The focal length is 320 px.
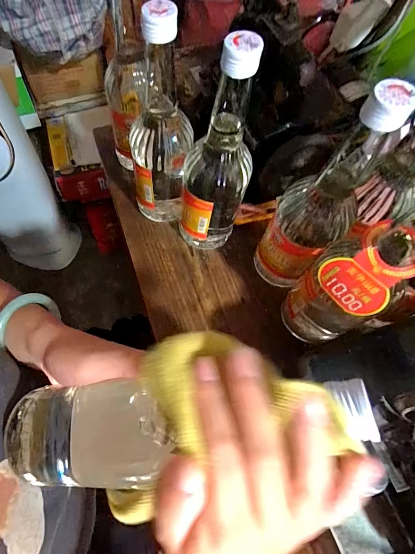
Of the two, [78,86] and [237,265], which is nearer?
[237,265]

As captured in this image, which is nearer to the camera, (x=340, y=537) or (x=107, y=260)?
(x=340, y=537)

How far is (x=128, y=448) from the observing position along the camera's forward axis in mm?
268

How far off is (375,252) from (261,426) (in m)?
0.174

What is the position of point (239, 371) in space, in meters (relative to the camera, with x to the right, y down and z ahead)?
(0.015, 0.051, 0.179)

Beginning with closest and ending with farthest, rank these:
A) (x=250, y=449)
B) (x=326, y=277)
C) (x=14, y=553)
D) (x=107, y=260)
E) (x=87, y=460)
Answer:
(x=250, y=449) < (x=14, y=553) < (x=87, y=460) < (x=326, y=277) < (x=107, y=260)

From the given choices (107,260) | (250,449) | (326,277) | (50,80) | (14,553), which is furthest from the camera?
(107,260)

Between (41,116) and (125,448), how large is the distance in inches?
42.95

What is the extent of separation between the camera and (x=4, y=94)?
0.791 metres

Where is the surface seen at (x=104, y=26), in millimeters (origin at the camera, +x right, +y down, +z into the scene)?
(-256, -605, 753)

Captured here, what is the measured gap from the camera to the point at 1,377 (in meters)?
0.256

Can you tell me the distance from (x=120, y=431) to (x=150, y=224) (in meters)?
0.282

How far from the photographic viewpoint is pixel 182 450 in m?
0.164

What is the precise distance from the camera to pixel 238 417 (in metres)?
0.169

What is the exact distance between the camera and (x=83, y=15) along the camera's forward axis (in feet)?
2.345

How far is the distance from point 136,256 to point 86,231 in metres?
0.837

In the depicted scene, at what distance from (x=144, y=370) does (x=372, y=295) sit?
19.7 centimetres

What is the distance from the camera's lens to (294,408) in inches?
6.46

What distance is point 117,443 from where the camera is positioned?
0.268 metres

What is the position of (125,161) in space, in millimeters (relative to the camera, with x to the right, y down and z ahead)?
(-131, -178, 485)

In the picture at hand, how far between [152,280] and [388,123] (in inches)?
11.46

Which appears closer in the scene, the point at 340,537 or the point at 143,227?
the point at 340,537

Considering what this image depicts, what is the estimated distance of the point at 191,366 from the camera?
19.5 cm
